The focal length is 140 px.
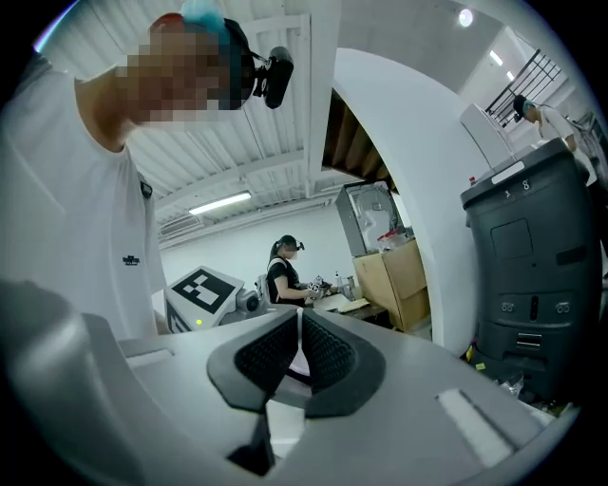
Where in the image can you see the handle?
(297,363)

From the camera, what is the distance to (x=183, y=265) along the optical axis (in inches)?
128.12

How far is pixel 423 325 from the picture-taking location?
633mm

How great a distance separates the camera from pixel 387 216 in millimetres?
1505

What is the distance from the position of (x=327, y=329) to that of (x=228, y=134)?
6.806 feet

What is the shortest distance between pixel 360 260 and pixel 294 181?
2.303m

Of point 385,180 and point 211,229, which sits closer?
point 385,180

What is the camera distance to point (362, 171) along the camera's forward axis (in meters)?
2.199

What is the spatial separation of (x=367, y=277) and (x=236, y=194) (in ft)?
7.341

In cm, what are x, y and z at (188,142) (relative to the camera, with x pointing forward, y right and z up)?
(124.6, -138.7, 118.4)

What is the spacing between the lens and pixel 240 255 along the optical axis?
3.341 metres

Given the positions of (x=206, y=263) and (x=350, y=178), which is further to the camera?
(x=206, y=263)

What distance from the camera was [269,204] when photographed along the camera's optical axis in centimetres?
340.8

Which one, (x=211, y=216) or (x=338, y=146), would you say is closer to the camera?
(x=338, y=146)

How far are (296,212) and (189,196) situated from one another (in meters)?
2.335

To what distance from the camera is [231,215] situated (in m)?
3.369

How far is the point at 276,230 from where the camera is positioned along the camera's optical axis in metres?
3.462

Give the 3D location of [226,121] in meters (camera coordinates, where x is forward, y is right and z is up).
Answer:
(1.198, -0.853, 1.314)
